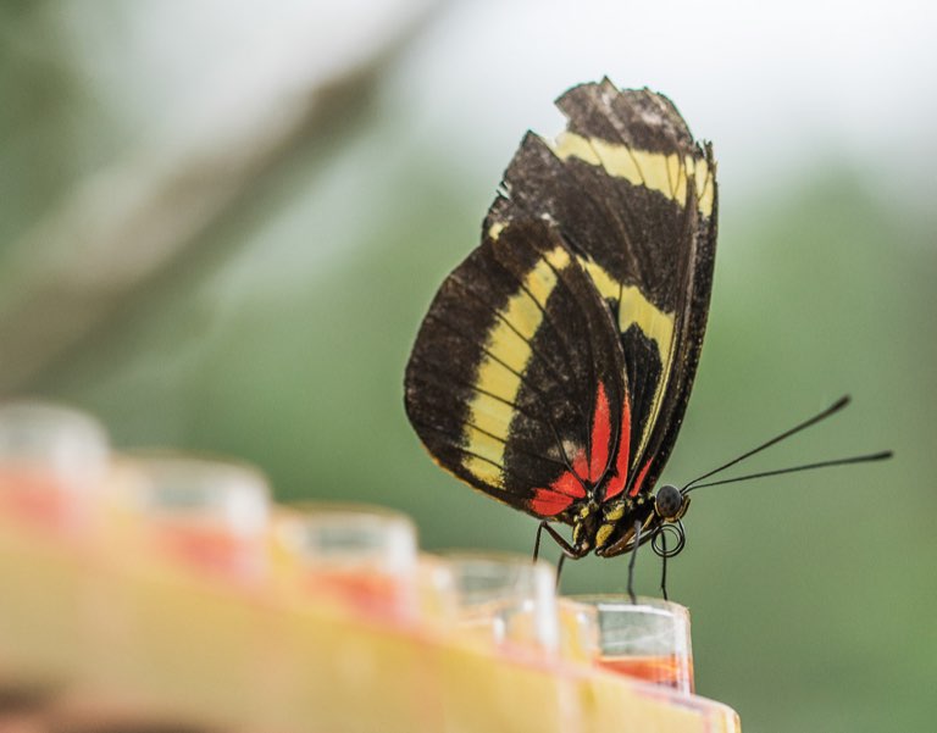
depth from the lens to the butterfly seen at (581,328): 0.17 m
